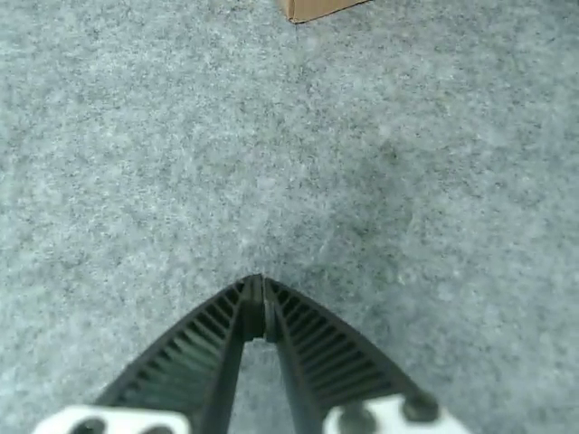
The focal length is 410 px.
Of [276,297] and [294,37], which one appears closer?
[276,297]

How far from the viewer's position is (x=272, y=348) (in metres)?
0.154

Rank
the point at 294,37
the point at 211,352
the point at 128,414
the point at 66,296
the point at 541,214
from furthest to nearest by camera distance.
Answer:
the point at 294,37 → the point at 541,214 → the point at 66,296 → the point at 211,352 → the point at 128,414

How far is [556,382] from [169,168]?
17.7cm

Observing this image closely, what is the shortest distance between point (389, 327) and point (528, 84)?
0.143 m

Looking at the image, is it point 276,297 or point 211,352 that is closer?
point 211,352

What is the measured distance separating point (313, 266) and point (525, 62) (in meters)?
0.155

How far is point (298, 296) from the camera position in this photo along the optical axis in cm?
11.9

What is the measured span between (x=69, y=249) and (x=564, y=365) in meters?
0.199

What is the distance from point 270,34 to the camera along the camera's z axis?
20.8cm

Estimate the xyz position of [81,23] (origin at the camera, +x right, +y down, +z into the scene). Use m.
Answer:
(-0.103, -0.097, 0.204)

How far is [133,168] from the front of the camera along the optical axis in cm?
17.8

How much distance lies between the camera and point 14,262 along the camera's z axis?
0.161m

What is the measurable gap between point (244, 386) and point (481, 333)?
94 millimetres

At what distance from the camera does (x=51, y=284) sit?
0.520 ft

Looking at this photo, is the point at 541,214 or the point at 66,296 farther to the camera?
the point at 541,214

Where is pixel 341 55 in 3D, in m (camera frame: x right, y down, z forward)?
(0.027, -0.081, 0.205)

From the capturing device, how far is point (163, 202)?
173 millimetres

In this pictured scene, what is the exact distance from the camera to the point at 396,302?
16.3cm

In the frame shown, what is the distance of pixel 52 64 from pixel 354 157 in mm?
150

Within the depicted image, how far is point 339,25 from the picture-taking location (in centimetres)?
21.2

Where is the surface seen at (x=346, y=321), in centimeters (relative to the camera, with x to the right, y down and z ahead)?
(2.3, 4.0, 15.9)

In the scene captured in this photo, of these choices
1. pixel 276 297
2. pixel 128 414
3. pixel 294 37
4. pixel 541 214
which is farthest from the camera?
pixel 294 37
